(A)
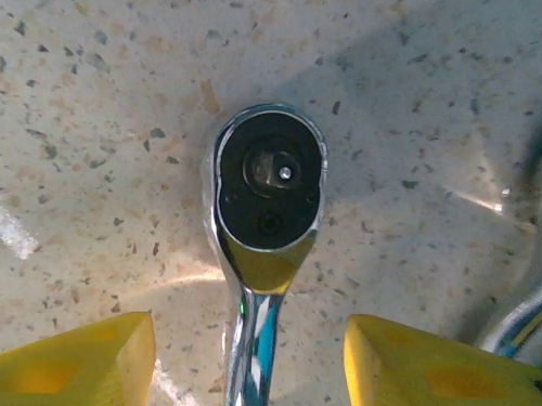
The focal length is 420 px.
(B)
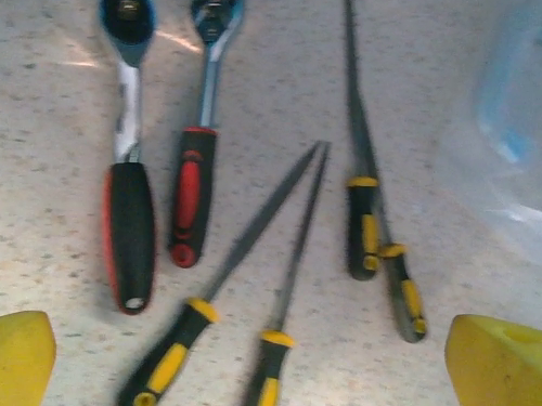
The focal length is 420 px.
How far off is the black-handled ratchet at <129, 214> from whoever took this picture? 181mm
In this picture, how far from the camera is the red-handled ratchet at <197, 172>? 196mm
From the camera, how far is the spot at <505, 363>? 78mm
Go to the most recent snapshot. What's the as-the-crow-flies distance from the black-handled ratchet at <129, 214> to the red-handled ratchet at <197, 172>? 37mm
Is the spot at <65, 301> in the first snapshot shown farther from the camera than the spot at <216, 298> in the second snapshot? No
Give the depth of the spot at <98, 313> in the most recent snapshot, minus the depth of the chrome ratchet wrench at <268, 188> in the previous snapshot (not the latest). 103mm
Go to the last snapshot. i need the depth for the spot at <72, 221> 185mm
